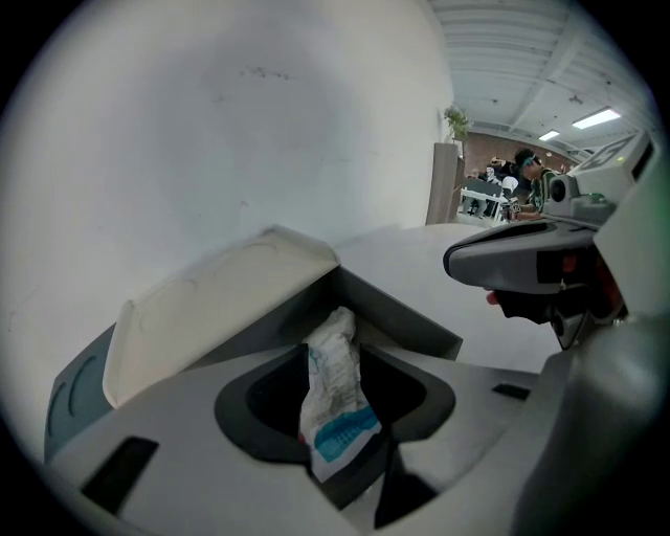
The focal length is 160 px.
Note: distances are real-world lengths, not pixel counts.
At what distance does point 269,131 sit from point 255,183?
79 millimetres

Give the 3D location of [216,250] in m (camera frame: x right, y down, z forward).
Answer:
(-0.159, -0.024, 0.183)

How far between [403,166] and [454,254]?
1.760 feet

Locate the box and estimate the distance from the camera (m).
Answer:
[396,305], 0.130 m

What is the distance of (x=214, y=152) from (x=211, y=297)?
0.169 m

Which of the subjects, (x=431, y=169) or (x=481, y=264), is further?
(x=431, y=169)

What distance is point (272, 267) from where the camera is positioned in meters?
0.153

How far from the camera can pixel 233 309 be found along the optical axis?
11.4 centimetres

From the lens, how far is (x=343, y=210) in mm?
338

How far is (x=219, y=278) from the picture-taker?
0.147 m

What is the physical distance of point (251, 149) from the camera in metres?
0.166

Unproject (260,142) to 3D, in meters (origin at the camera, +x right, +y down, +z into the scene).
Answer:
(-0.101, -0.171, 0.169)

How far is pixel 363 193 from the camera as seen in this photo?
36.6 cm

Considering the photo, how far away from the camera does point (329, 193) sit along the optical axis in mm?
290

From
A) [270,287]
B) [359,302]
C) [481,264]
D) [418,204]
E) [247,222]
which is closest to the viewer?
[481,264]

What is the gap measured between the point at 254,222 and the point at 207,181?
0.084 m

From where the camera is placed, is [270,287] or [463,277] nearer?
[463,277]

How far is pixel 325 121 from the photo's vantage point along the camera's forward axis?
0.219m
